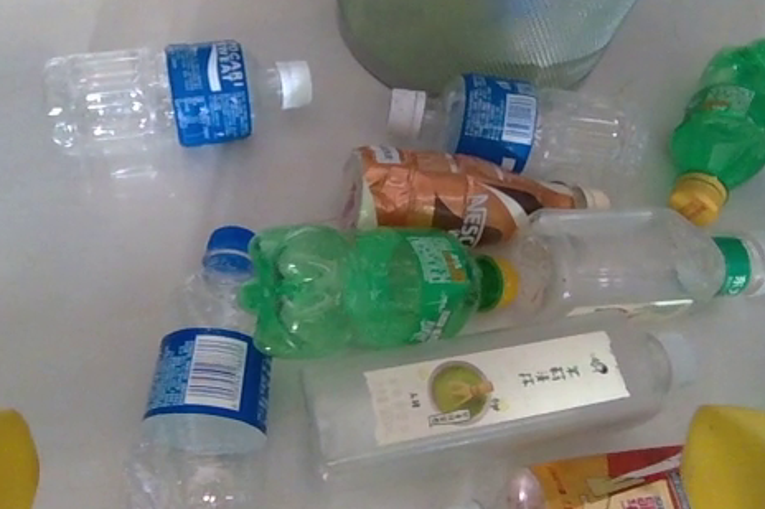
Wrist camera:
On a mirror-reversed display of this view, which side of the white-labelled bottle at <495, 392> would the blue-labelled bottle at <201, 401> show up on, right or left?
Right.
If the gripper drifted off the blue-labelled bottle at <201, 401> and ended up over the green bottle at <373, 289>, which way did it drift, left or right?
Right.
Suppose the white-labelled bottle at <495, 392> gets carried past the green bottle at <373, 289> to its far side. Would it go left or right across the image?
Left.
